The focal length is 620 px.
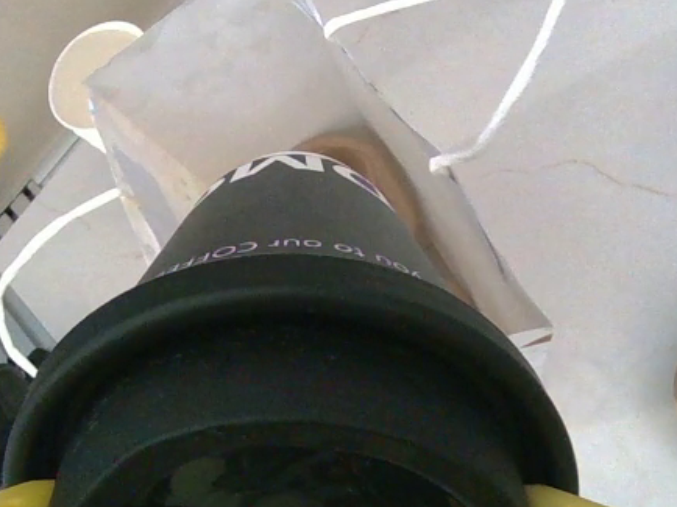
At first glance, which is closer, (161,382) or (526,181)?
(161,382)

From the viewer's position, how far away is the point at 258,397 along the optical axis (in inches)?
2.68

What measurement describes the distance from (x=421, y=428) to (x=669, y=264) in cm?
44.2

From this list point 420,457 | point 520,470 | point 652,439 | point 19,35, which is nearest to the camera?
point 420,457

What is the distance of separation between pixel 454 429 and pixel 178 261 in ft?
0.16

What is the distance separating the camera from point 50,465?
0.09 meters

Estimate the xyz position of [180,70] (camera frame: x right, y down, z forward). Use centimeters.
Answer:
(-7.1, -8.2, 27.5)

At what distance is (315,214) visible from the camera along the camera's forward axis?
0.11m

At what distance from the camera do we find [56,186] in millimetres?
621

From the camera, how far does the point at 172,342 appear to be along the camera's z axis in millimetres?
78

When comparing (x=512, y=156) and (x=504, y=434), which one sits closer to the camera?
(x=504, y=434)

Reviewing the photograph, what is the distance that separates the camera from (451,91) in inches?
21.16

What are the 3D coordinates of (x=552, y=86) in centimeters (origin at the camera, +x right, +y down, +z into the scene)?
(17.0, -13.2, 51.6)

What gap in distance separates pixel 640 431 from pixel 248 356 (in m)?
0.42

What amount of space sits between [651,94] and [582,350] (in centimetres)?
20.4

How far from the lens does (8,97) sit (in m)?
0.62

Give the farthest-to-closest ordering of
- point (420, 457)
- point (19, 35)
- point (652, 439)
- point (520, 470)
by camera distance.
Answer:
point (19, 35) → point (652, 439) → point (520, 470) → point (420, 457)

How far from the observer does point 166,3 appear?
0.69 meters

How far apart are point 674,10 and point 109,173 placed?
1.671 feet

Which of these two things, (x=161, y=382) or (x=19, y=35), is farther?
(x=19, y=35)

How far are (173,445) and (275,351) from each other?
0.02 metres

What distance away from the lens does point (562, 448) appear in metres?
0.09

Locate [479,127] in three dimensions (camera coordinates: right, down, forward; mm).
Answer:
(114, -102, 521)
